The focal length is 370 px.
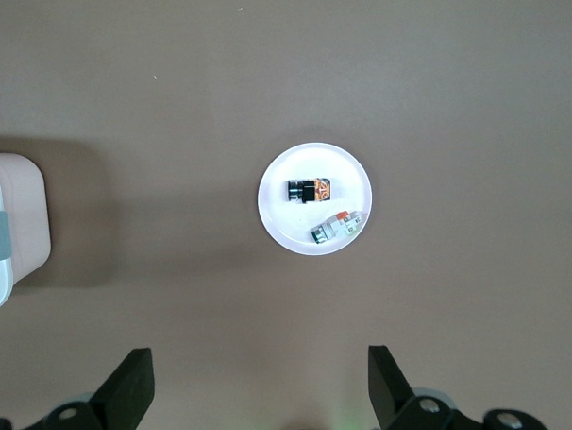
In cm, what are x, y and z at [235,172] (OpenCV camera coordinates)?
(-8.3, -7.0, 60.4)

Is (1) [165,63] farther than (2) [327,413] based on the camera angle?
No

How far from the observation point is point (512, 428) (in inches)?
3.57

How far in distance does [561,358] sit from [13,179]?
0.967 metres

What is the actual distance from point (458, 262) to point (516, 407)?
32.8cm

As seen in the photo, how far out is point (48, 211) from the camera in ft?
2.032

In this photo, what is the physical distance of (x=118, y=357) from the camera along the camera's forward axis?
67.6cm

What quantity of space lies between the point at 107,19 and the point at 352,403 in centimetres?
78.4

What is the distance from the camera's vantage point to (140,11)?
1.821 feet

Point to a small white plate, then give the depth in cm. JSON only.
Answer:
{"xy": [285, 219], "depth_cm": 61.5}

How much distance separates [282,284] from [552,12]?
59.5 cm

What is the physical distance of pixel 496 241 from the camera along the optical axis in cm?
62.3

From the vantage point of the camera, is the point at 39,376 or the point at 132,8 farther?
the point at 39,376

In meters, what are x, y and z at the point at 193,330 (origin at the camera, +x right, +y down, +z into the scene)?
(-0.168, 0.211, 0.663)

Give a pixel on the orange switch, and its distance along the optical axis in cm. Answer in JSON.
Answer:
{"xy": [309, 189], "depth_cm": 58.2}

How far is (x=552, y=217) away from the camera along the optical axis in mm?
614

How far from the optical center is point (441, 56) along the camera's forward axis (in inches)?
22.19

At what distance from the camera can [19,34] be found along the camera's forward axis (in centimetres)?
56.3

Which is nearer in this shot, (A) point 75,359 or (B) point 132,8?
(B) point 132,8
